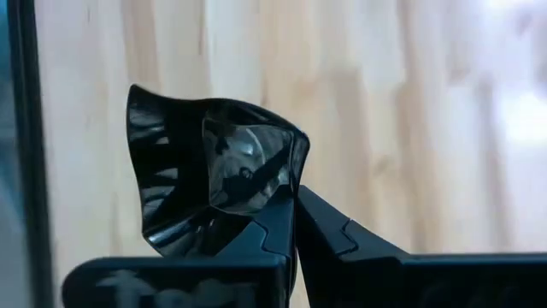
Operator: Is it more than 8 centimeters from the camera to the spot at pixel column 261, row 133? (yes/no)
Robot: yes
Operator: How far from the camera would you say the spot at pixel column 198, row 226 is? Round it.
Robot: 15 centimeters
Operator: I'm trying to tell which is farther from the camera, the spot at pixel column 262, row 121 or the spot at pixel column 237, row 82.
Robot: the spot at pixel column 237, row 82
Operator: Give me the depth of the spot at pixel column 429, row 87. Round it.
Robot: 25 centimeters
